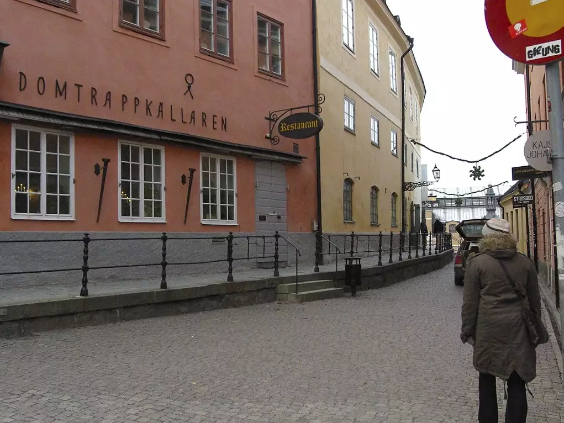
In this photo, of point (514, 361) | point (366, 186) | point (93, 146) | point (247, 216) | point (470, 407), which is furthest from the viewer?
point (366, 186)

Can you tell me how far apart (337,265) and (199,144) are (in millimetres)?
4925

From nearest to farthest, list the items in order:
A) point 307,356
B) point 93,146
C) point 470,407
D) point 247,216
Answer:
point 470,407
point 307,356
point 93,146
point 247,216

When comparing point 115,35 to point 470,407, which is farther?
point 115,35

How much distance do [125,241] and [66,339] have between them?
4.28 metres

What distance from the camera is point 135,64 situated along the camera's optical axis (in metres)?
13.0

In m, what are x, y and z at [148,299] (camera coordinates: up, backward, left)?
(-1.46, -10.40, 2.21)

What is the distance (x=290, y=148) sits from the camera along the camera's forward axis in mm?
17485

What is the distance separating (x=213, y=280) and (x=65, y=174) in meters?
3.51

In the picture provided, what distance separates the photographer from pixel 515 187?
115 feet

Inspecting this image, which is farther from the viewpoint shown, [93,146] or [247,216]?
[247,216]

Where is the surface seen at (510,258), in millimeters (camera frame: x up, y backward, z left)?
(-355, -4842, -1717)

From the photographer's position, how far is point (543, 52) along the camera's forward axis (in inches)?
127

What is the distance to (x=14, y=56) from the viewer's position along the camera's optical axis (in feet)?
35.0

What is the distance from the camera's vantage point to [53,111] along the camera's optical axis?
11.1m

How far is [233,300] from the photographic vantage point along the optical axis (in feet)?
40.3

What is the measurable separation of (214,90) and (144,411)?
1075cm

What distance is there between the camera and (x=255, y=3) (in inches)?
660

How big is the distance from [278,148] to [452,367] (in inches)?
412

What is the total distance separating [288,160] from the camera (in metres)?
17.1

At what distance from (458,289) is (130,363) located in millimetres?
12522

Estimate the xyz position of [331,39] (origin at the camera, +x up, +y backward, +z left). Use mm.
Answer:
(5624, -20747, -1612)

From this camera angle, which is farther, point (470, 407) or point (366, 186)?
point (366, 186)
